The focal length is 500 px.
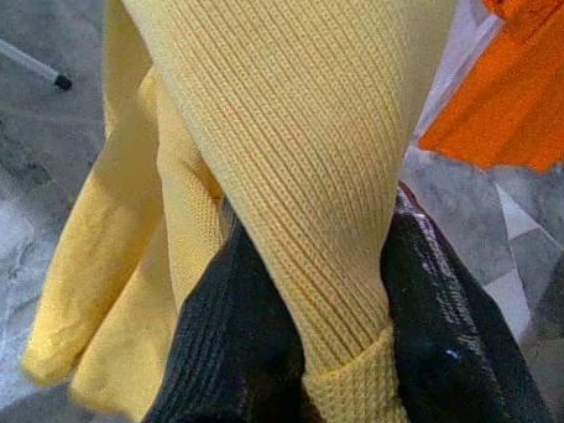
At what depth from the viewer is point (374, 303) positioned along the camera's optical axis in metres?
0.06

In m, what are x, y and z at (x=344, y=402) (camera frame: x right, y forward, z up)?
(0.007, 0.060, -0.022)

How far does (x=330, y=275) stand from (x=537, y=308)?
1158 mm

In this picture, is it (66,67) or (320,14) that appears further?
(66,67)

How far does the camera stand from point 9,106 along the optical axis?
38.96 inches

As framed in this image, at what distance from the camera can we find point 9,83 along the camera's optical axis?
101.1 centimetres

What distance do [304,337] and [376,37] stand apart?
0.04 meters

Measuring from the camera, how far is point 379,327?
2.42 inches

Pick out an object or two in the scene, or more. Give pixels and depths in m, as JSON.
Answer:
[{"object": "ribbed cuff", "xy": [360, 406], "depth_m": 0.060}]

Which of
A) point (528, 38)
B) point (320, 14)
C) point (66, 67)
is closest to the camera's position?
point (320, 14)

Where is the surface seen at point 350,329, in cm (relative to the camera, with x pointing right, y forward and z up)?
(0.8, 6.1, -1.4)

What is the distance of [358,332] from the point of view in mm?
61

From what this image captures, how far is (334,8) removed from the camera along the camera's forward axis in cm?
6.0

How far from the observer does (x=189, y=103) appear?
62 millimetres

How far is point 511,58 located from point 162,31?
882mm

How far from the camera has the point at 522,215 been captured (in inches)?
46.26

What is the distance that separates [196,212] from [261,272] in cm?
4.8

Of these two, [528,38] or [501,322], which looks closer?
[501,322]
